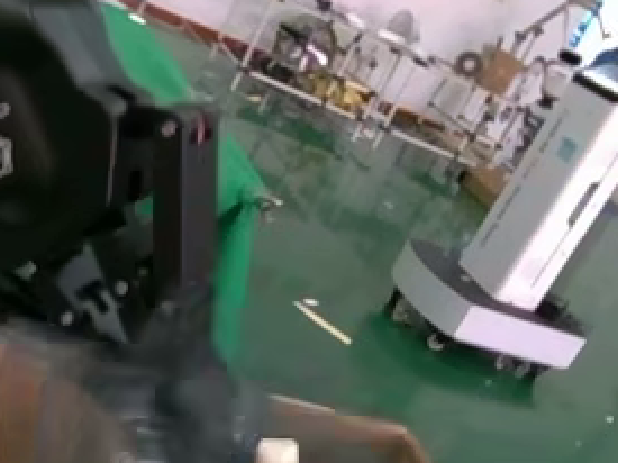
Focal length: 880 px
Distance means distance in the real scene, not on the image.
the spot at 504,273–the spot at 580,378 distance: 0.88 m
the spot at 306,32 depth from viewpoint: 6.25 m
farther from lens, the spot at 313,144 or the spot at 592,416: The spot at 313,144
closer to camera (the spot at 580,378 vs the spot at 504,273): The spot at 504,273
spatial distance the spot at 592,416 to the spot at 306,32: 3.63 m
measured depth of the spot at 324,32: 6.26 m
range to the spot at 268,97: 6.13 m
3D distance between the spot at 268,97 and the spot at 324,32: 0.63 m
